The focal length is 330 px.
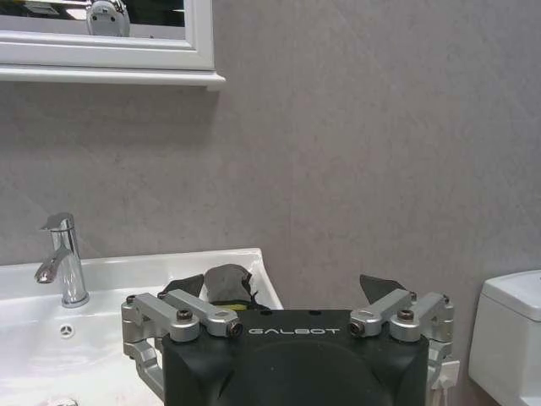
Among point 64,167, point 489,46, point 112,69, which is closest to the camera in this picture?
point 112,69

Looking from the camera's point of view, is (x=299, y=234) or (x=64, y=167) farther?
(x=299, y=234)

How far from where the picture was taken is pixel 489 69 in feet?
2.76

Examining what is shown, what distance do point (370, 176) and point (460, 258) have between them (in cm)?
39.3

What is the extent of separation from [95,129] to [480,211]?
1015 millimetres

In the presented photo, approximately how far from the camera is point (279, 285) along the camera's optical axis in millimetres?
861

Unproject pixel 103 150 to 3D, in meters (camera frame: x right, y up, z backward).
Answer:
(-0.345, 0.116, -0.698)

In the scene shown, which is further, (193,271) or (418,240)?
(418,240)

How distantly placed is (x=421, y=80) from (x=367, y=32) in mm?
184

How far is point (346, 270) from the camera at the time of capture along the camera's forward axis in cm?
89.4

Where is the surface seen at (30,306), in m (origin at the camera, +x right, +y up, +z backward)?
(-0.485, -0.209, -0.675)

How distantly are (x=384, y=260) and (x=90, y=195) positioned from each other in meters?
0.75

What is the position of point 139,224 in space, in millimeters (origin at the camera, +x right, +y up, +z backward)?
(-287, -44, -748)

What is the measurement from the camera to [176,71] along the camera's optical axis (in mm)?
597

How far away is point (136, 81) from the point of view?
23.01 inches

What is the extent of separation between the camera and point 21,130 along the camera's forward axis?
2.158 ft

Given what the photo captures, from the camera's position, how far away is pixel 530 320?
84.2 centimetres

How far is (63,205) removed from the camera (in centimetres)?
70.5

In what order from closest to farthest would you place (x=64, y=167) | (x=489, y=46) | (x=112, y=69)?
(x=112, y=69)
(x=64, y=167)
(x=489, y=46)

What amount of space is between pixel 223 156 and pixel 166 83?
21.0 cm

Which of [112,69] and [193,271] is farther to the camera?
[193,271]

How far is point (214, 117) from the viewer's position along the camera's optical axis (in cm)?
73.1

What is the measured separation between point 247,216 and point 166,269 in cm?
22.2
